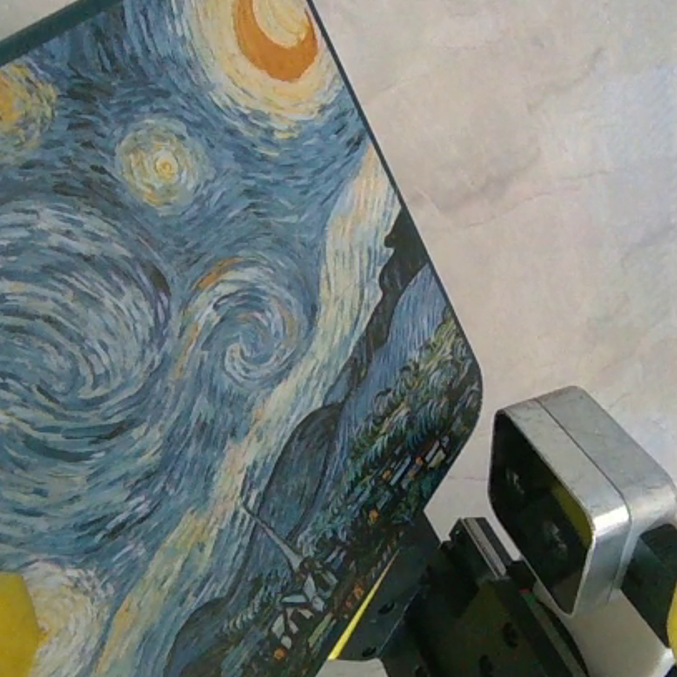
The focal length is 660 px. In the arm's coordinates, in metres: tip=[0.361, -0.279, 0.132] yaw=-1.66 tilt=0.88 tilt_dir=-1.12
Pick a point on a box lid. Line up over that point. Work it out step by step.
Box lid: at (122, 340)
Spot straight below the gripper: (203, 547)
Error right in the image ≈ -0.015 m
Error up in the image ≈ 0.038 m
Image right, in the arm's axes = (cos(yaw), sin(yaw)) = (cos(-1.66), sin(-1.66)) = (-0.089, -0.996)
Image up, in the arm's axes = (-sin(yaw), cos(yaw)) = (0.996, -0.089)
Move = error right × image right + error up × image up = -0.015 × (-0.089, -0.996) + 0.038 × (0.996, -0.089) = (0.039, 0.012) m
New position = tip + move = (0.361, -0.279) + (0.039, 0.012) = (0.400, -0.267) m
Length of the move = √(0.039² + 0.012²) = 0.041 m
Lined up before moving (within 0.02 m)? 0.041 ≥ 0.02, so no
